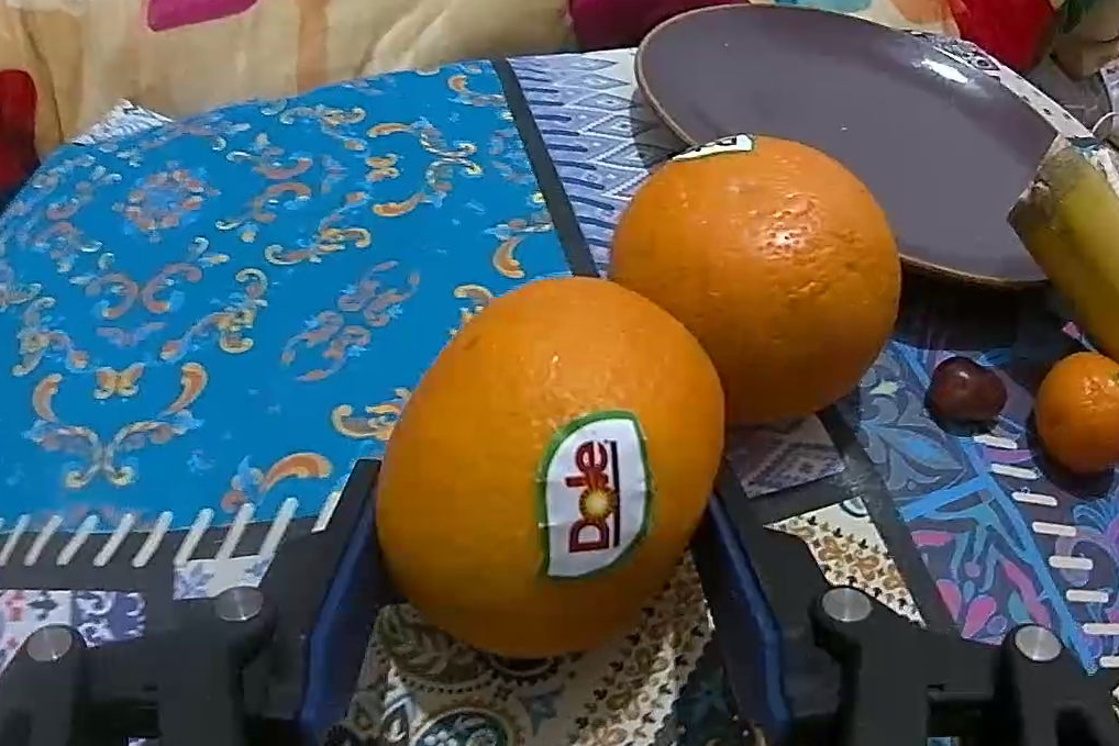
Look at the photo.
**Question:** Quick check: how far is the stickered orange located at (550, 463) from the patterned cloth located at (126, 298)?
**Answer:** approximately 15.5 cm

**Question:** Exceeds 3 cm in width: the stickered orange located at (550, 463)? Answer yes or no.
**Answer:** yes

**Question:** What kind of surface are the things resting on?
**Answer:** They are resting on a surface covered in colourful, mixed patterns.

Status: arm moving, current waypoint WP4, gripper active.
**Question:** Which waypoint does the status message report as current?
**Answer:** The current waypoint is WP4.

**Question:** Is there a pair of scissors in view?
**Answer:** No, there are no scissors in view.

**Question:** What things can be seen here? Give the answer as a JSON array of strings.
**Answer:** ["large orange with a Dole sticker", "second large orange with a sticker", "small orange citrus fruit", "small dark red round fruit", "purple-grey plate", "part of a yellow-green banana-like item", "blue patterned flat item", "black and blue gripper jaws"]

